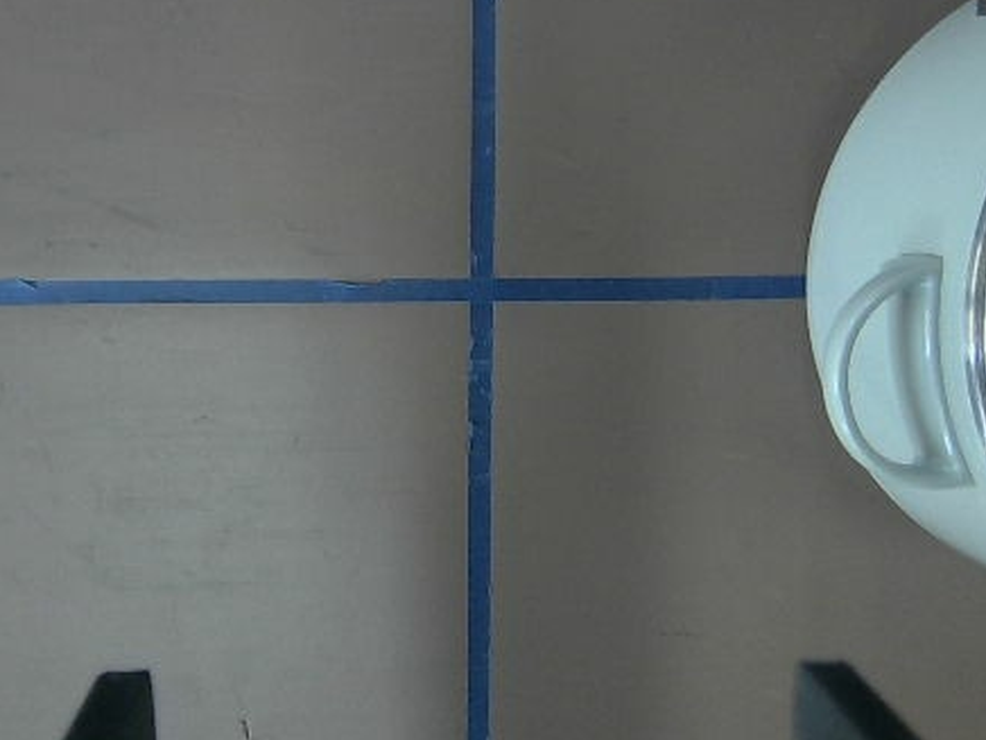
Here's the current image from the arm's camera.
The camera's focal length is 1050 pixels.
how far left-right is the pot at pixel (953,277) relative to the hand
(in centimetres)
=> right 15.9
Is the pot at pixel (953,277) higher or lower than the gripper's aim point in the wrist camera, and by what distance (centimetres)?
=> up 5.2
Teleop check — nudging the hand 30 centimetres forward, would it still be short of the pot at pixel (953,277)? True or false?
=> False.
